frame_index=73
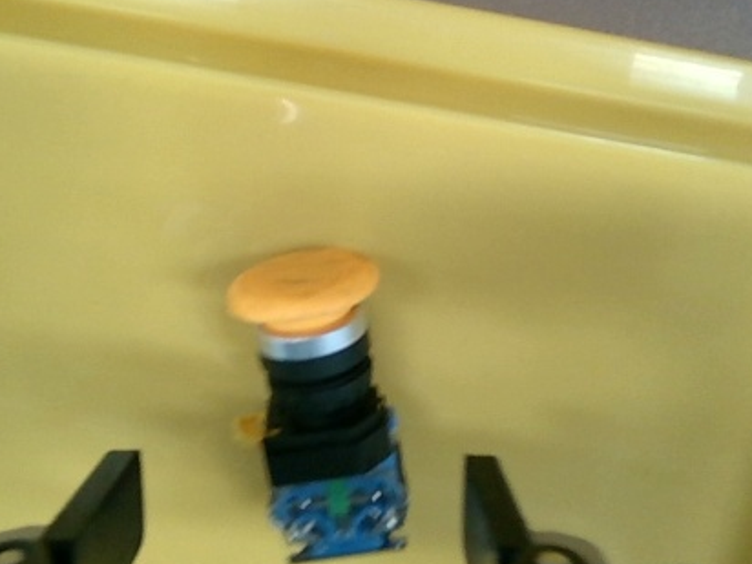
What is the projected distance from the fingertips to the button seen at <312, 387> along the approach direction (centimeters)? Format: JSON {"estimate_cm": 1.6}
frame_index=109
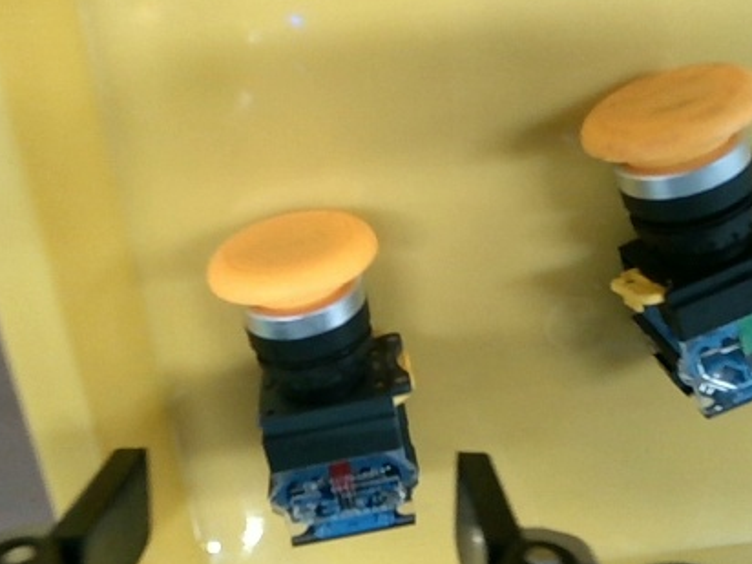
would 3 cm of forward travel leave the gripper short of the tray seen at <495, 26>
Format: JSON {"estimate": false}
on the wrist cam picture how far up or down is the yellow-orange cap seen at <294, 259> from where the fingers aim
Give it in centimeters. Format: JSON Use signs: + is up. {"up_cm": 5.3}
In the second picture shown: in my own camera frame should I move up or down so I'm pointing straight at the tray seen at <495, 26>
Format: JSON {"estimate": "up"}
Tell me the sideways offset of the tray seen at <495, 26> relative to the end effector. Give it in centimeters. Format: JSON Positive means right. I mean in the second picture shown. {"right_cm": 4.4}
